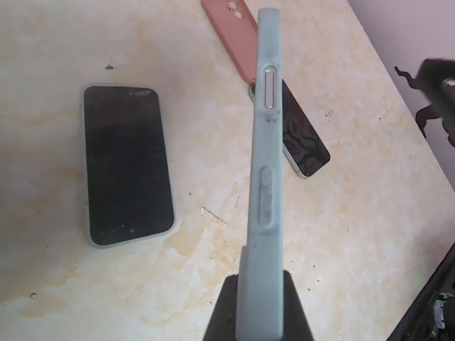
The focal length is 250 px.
Which way, left or right in the camera's view, would the bare dark phone at (306, 151) move if kicked on the side turned toward the small phone at (130, 206)?
Answer: Right.
To get the bare dark phone at (306, 151) centred in the shot as soon as possible, should the camera turn right or left?
Answer: Right.
If depth is the z coordinate along the optical axis, pointing away from the lens, is the depth of the bare dark phone at (306, 151) higher than that of the small phone at (130, 206)?
Answer: Yes.
If the bare dark phone at (306, 151) and the small phone at (130, 206) swapped places, would the bare dark phone at (306, 151) look bigger to the camera afterward?
Answer: Yes.
